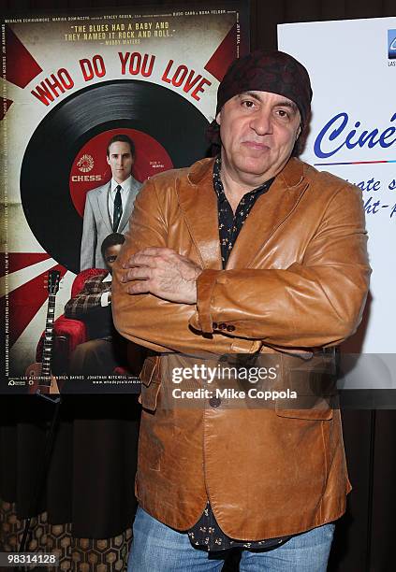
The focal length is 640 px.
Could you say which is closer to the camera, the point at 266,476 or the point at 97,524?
the point at 266,476

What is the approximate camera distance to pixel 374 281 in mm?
2018

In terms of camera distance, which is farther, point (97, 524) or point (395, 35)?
point (97, 524)

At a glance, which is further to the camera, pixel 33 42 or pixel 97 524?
pixel 97 524

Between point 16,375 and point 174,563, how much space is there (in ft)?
2.93

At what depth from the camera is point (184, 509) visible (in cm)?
138

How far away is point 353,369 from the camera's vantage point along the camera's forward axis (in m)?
2.06

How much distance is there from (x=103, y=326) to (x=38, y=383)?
28 cm

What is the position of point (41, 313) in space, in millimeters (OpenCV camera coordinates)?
(-509, 90, 2088)

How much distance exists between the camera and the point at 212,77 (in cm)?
201

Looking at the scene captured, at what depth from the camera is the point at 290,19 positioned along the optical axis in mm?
2277

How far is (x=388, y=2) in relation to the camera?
7.32ft

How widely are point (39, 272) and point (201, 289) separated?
3.09ft

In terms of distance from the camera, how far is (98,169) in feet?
6.78

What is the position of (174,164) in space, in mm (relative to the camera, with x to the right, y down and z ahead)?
(-75, -386, 2043)

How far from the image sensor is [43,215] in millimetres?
2066

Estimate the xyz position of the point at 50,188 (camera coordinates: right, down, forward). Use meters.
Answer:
(-0.48, -0.31, 2.06)

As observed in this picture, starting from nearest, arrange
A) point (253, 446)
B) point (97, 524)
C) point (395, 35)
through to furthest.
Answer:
point (253, 446)
point (395, 35)
point (97, 524)

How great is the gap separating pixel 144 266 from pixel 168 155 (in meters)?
0.77

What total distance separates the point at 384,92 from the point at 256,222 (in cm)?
86

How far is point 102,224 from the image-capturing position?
2059 millimetres

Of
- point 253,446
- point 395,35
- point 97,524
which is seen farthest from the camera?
point 97,524

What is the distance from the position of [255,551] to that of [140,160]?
1213 millimetres
